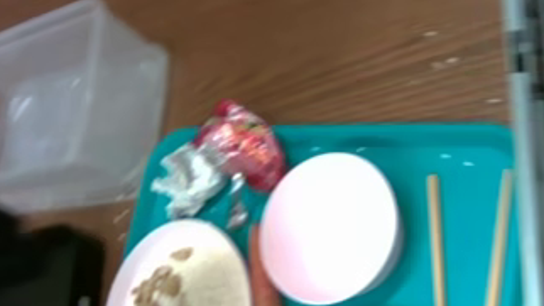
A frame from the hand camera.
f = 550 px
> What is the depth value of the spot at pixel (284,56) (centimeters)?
57.8 centimeters
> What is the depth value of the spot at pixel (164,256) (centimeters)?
56.5 centimeters
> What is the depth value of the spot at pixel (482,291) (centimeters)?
37.5 centimeters
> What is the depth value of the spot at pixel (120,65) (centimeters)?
61.4 centimeters
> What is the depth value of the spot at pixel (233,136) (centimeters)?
53.5 centimeters
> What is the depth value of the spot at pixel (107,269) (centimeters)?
62.8 centimeters
